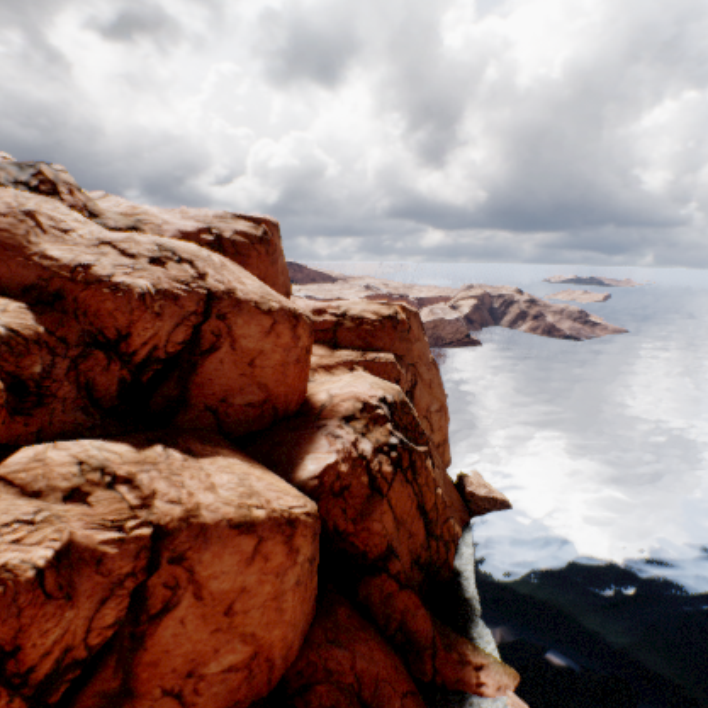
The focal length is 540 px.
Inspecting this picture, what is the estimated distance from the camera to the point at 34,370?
88.4ft

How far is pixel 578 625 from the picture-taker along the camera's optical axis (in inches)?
1454

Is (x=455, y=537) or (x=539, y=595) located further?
(x=455, y=537)

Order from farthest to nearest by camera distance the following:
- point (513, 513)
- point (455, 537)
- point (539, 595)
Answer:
point (513, 513), point (455, 537), point (539, 595)

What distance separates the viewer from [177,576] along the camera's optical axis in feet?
77.0

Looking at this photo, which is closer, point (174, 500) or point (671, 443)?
point (174, 500)

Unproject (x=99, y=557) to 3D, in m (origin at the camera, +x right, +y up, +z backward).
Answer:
(-9.63, -7.85, -21.28)

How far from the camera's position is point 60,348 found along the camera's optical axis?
2869cm

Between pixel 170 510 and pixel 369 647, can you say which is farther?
pixel 369 647

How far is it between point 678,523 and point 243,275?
46.4 metres

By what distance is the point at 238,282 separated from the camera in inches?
1478

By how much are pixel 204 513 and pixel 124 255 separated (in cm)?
1709

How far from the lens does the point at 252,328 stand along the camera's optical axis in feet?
119

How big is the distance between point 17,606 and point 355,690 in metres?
16.4

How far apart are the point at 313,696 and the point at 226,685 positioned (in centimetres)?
428

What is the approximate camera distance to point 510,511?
5312 cm

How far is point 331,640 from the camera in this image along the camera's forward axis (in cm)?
2814

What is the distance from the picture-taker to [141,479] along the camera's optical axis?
24555 mm

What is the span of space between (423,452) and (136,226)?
83.5 ft

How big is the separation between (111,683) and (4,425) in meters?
11.8

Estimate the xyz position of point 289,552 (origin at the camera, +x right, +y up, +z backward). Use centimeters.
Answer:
(-309, -983, -2656)

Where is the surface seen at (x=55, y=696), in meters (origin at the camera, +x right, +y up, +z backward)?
(-10.79, -12.54, -20.15)

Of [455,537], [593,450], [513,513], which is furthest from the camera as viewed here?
[593,450]
